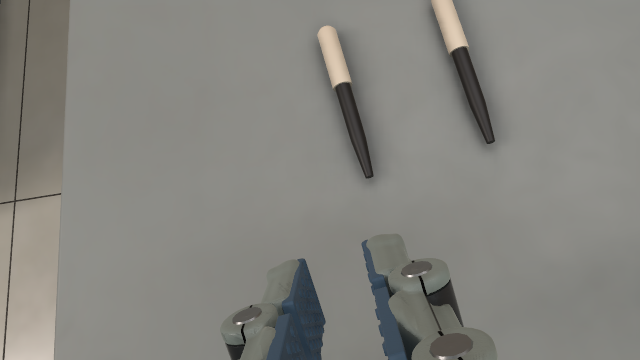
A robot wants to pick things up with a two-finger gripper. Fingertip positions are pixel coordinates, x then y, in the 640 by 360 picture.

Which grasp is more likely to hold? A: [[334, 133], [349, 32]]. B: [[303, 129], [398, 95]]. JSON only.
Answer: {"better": "B", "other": "slips"}

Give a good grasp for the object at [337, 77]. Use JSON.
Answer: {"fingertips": [[318, 113], [378, 94]]}

